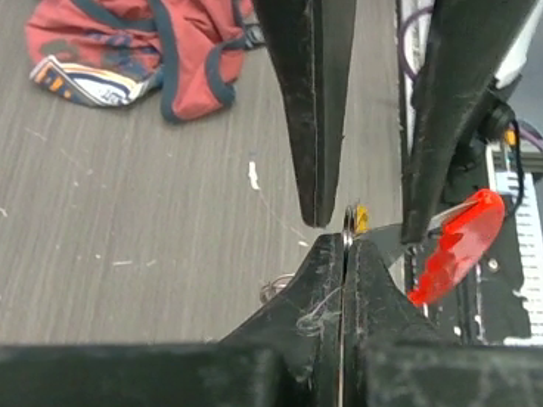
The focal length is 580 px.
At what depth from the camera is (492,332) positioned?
0.500 meters

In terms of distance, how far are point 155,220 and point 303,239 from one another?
0.146 metres

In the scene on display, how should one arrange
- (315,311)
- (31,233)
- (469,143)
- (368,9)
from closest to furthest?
(315,311) < (469,143) < (31,233) < (368,9)

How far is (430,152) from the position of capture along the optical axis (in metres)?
0.123

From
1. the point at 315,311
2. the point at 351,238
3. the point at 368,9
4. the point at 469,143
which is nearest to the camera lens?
the point at 315,311

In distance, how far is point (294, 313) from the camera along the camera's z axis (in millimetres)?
94

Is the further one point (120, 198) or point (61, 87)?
point (61, 87)

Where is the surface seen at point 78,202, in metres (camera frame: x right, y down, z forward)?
(-0.189, -0.001, 0.602)

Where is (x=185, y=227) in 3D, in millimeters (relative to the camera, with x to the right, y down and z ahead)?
(-82, 23, 579)

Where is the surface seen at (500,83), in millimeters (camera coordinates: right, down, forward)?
(184, -97, 442)

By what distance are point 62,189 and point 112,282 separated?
118 millimetres

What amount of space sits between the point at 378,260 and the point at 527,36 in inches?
15.09

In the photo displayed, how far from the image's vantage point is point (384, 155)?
1.955 ft

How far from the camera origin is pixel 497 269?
525 millimetres

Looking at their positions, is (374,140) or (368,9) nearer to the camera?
(374,140)

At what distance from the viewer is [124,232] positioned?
0.583m

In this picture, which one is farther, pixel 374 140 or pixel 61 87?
pixel 61 87

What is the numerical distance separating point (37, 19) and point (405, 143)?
0.425 m

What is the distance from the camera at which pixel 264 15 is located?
11.4 cm

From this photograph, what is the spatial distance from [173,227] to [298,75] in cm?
47.3

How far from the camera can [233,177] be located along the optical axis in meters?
0.599

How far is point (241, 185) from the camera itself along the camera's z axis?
0.595m
